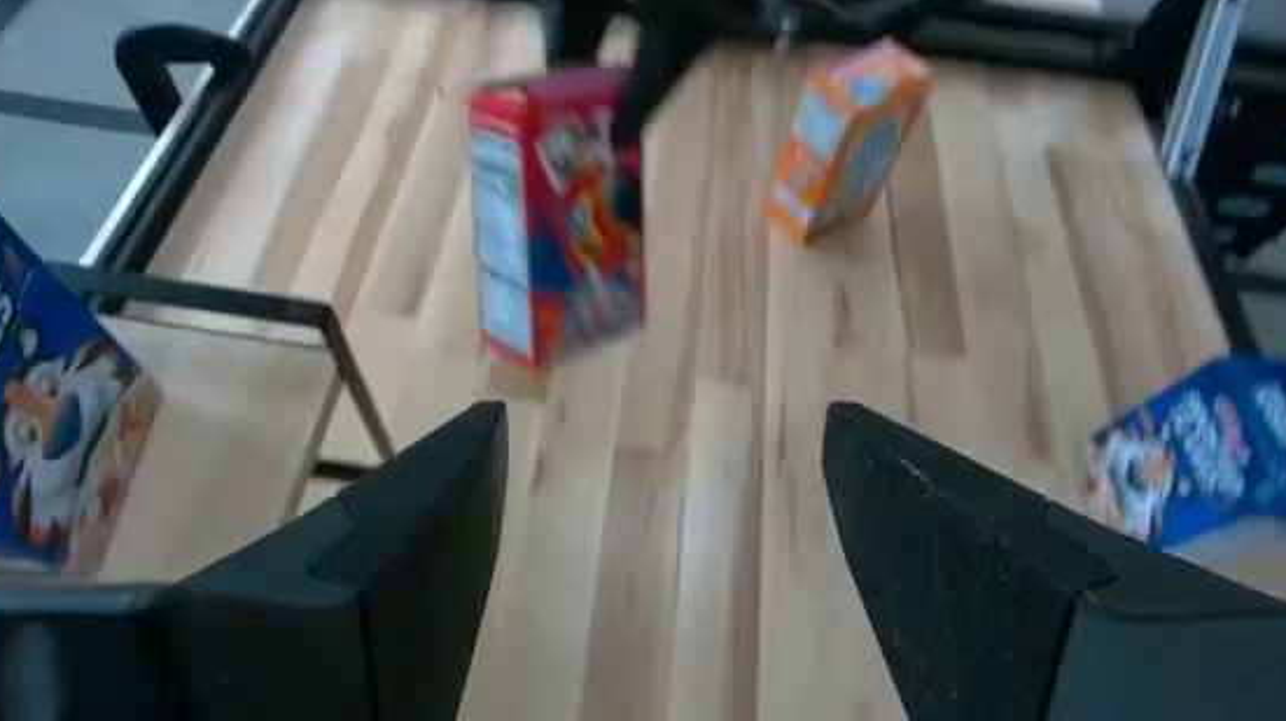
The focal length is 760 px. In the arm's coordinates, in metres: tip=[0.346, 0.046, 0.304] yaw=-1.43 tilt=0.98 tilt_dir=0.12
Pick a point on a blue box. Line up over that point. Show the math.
Blue box: pixel (8, 402)
Where the gripper would land: below the picture
Gap right in the picture: about -0.175 m
Gap up in the picture: about 0.051 m
Picture right, in the arm's axes = (cos(yaw), sin(yaw)) = (cos(-1.43), sin(-1.43)) = (0.140, -0.990)
Picture up, in the arm's axes = (-sin(yaw), cos(yaw)) = (0.990, 0.140)
Move = gap right * picture right + gap up * picture up = -0.175 * (0.140, -0.990) + 0.051 * (0.990, 0.140) = (0.026, 0.180) m
Target = tip + move = (0.346, 0.046) + (0.026, 0.180) = (0.372, 0.226) m
Distance to move = sqrt(0.026^2 + 0.180^2) = 0.182 m
Lined up already (within 0.02 m)? 0.182 >= 0.02, so no
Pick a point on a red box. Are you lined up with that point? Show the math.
Red box: pixel (558, 183)
Where the gripper would land: below the picture
Gap right in the picture: about -0.026 m
Gap up in the picture: about 0.178 m
Picture right, in the arm's axes = (cos(yaw), sin(yaw)) = (cos(-1.43), sin(-1.43)) = (0.140, -0.990)
Picture up, in the arm's axes = (-sin(yaw), cos(yaw)) = (0.990, 0.140)
Move = gap right * picture right + gap up * picture up = -0.026 * (0.140, -0.990) + 0.178 * (0.990, 0.140) = (0.173, 0.051) m
Target = tip + move = (0.346, 0.046) + (0.173, 0.051) = (0.519, 0.097) m
Distance to move = sqrt(0.173^2 + 0.051^2) = 0.180 m
Lined up (within 0.02 m)? 0.180 >= 0.02, so no
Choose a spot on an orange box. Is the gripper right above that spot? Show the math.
Orange box: pixel (864, 99)
Where the gripper would land: below the picture
Gap right in the picture: about 0.145 m
Gap up in the picture: about 0.310 m
Picture right, in the arm's axes = (cos(yaw), sin(yaw)) = (cos(-1.43), sin(-1.43)) = (0.140, -0.990)
Picture up, in the arm's axes = (-sin(yaw), cos(yaw)) = (0.990, 0.140)
Move = gap right * picture right + gap up * picture up = 0.145 * (0.140, -0.990) + 0.310 * (0.990, 0.140) = (0.327, -0.100) m
Target = tip + move = (0.346, 0.046) + (0.327, -0.100) = (0.673, -0.054) m
Distance to move = sqrt(0.327^2 + (-0.100)^2) = 0.342 m
Lined up (within 0.02 m)? 0.342 >= 0.02, so no
